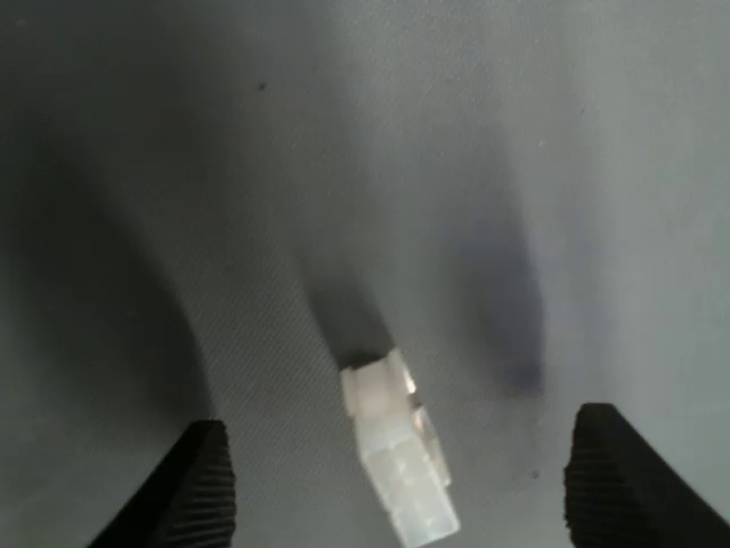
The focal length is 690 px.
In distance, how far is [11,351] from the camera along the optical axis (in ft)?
0.392

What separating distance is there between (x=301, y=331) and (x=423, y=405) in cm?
2.8

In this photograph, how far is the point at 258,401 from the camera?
5.03 inches

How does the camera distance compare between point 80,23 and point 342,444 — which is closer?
point 80,23

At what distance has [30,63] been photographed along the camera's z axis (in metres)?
0.102

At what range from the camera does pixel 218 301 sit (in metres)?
0.119

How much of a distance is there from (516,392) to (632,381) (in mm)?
23

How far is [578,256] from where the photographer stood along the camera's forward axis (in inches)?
4.82

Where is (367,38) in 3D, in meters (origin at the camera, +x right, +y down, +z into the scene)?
(0.000, -0.036, 0.105)

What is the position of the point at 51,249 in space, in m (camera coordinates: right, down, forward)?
(-0.051, -0.004, 0.113)

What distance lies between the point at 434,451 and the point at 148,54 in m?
0.078

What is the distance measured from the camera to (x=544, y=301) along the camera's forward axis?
12.5 centimetres

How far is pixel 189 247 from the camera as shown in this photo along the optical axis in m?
0.115

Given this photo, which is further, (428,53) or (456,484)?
(456,484)

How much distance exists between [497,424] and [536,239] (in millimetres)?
38

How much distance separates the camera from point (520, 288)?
12.4 centimetres

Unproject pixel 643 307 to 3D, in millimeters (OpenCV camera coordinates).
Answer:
(51, 6, 128)

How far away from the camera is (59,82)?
0.104m

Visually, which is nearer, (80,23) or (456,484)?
(80,23)

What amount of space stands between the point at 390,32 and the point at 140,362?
70 mm

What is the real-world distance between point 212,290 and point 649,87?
7.9 centimetres
